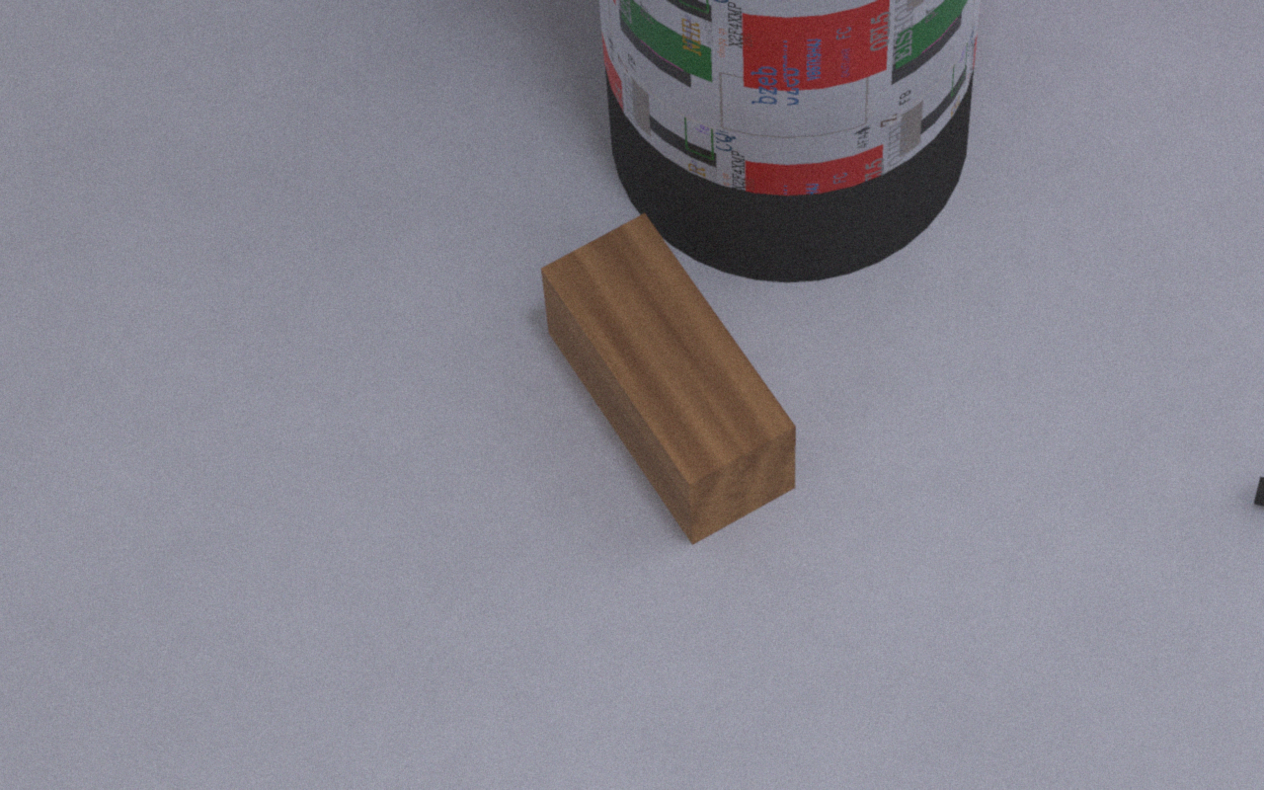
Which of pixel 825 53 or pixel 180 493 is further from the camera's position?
pixel 180 493

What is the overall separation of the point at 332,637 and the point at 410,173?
0.125m

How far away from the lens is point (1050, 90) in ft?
2.830

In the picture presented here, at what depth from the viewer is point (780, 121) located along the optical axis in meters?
0.777

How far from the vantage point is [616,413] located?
81.1 centimetres

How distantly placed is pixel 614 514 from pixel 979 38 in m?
0.159

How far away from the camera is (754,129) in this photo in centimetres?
78.1

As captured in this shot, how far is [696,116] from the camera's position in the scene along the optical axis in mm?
785

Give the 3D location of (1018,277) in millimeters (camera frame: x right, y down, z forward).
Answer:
(93, -28, 837)

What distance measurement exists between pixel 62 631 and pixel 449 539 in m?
0.091

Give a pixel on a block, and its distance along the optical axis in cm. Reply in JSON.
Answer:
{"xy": [670, 378], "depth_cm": 79.3}

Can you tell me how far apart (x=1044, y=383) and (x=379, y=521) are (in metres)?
0.159

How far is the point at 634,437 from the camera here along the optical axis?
807 mm

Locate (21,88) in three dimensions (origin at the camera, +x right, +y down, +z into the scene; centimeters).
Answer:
(-15.3, -7.7, 87.5)

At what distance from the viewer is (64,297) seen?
0.845 meters

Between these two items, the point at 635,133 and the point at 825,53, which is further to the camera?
the point at 635,133

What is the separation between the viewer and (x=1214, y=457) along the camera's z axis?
0.812 meters
